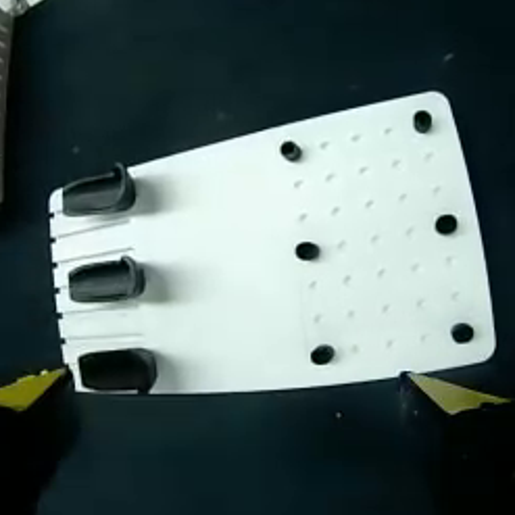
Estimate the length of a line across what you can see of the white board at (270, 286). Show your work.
True size ≈ 16.0 cm
Edge pixels: (245, 136), (288, 388)
Size in pixels = √((288 - 245)² + (388 - 136)²) = 256 px
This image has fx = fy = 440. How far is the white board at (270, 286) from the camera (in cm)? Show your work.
Distance = focal length × true size / size in pixels = 440 × 16.0 / 256 = 27.5 cm
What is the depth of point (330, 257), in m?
0.249
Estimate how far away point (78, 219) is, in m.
0.323
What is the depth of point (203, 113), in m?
0.302
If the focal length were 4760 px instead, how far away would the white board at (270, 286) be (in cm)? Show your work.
Distance = focal length × true size / size in pixels = 4760 × 16.0 / 256 = 297.5 cm
